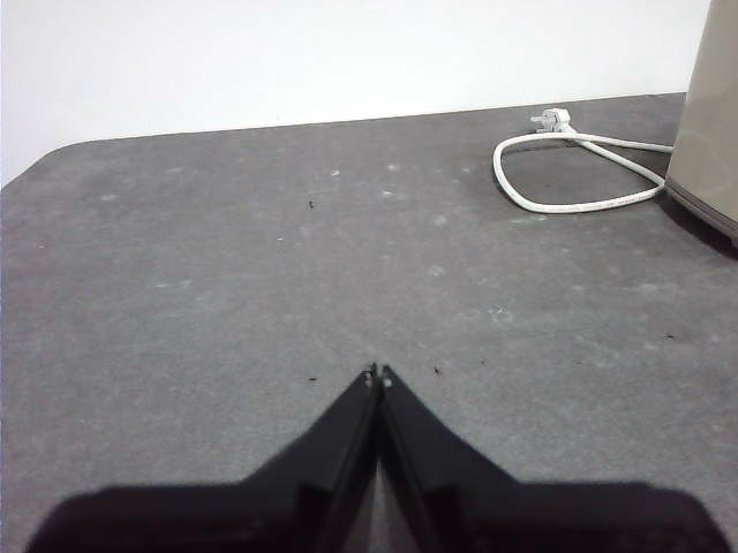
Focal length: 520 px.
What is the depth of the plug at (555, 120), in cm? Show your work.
Real span: about 4.5 cm
Opposite edges: (531, 120), (570, 120)
Span in the image = 570 - 531 = 39 px
Distance from the camera = focal length * real span / span in the image = 520 * 4.5 / 39 = 60.0 cm
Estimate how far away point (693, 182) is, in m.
0.42
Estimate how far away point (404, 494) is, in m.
0.09
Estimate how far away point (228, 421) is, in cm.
28.5
